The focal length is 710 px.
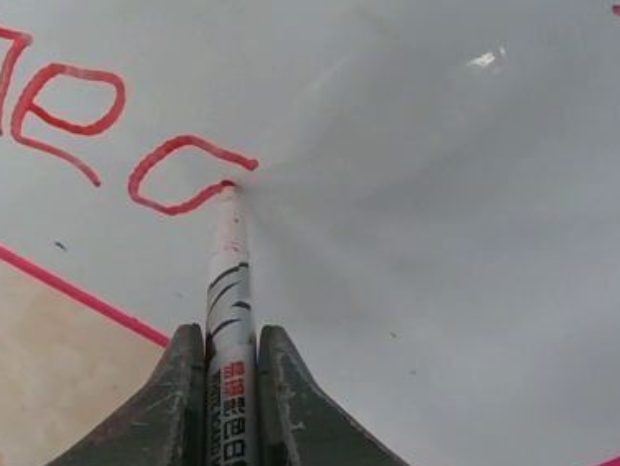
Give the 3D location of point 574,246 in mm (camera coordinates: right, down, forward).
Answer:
(61, 3, 168)

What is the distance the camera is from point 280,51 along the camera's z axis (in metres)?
0.155

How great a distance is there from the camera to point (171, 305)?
0.783ft

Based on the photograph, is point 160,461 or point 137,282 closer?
point 160,461

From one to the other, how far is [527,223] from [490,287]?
2.5 cm

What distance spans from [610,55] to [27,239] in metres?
0.186

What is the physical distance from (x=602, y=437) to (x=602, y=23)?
5.32 inches

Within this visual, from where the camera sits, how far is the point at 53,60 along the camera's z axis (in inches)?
6.93

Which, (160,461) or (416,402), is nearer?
(160,461)

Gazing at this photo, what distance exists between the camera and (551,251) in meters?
0.172

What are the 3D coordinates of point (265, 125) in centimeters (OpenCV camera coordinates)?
(-1.1, -2.6, 17.1)

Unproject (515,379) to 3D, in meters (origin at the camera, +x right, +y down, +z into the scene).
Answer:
(0.059, 0.043, 0.210)

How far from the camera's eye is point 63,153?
20.1 centimetres

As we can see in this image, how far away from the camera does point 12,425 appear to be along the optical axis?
0.936 ft

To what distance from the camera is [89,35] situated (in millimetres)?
167

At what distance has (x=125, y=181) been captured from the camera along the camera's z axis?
20.1 centimetres

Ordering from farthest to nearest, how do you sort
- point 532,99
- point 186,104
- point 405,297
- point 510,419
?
point 510,419 → point 405,297 → point 186,104 → point 532,99

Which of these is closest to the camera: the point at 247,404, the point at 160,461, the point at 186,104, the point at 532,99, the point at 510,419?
the point at 160,461

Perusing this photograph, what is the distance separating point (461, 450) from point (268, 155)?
13.0 cm

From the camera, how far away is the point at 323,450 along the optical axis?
8.3cm

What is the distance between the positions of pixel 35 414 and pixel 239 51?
0.198 m

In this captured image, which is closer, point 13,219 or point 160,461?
point 160,461

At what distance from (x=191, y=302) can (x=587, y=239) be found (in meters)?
0.124
